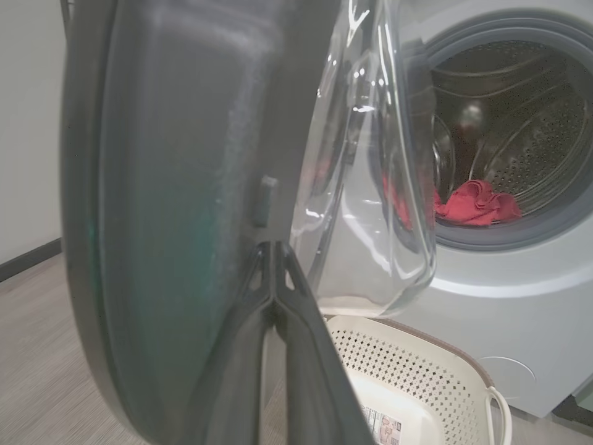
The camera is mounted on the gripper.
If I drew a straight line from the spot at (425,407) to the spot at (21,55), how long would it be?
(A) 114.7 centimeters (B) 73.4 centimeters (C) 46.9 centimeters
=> A
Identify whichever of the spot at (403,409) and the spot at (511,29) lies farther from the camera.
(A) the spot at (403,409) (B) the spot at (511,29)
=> A
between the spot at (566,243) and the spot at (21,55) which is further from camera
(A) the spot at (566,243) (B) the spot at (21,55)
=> B
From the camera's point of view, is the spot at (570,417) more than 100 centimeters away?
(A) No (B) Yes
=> A
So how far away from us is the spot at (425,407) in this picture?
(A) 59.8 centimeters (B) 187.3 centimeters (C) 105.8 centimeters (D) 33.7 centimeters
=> A
